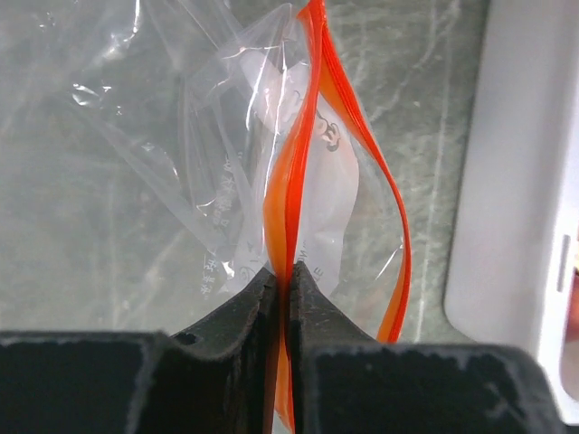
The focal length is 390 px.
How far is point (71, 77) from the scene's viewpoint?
0.28 m

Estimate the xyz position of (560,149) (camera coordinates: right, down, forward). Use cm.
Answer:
(17.5, -4.3, 24.4)

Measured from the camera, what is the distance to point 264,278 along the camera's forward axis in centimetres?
11.9

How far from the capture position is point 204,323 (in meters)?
0.09

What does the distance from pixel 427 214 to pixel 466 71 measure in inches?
5.97

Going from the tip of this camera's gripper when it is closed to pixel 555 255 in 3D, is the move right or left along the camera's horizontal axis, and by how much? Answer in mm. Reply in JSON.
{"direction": "right", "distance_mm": 172}

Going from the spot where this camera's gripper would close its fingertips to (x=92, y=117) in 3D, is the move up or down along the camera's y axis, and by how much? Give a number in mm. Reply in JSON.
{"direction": "up", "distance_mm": 89}

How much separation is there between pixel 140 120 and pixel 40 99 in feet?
0.21

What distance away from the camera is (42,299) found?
10.89 inches

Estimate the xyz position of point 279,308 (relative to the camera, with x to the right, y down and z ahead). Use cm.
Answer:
(-0.3, 2.6, 10.9)

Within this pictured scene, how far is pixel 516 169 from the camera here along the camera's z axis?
0.953ft

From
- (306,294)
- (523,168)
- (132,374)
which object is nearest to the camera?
(132,374)

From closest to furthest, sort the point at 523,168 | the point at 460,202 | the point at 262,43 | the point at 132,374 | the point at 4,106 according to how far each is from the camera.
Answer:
1. the point at 132,374
2. the point at 4,106
3. the point at 523,168
4. the point at 262,43
5. the point at 460,202

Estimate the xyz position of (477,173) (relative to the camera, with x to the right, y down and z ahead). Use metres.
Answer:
(0.165, -0.038, 0.337)

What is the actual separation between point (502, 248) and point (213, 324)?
10.78 inches

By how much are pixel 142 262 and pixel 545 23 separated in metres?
0.35

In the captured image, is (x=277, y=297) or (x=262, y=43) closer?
(x=277, y=297)

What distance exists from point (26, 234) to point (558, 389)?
372 mm

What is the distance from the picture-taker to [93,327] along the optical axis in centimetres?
28.8

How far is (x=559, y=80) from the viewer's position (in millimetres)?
261

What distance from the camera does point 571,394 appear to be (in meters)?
0.26

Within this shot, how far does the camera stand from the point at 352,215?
0.36m

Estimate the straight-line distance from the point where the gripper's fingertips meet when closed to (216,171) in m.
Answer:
0.18

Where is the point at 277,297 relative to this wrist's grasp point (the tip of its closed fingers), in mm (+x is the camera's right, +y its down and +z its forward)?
(-2, 5, -33)

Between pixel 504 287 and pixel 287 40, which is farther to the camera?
pixel 287 40

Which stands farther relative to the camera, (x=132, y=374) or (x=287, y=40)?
(x=287, y=40)

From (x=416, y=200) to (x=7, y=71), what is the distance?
342 millimetres
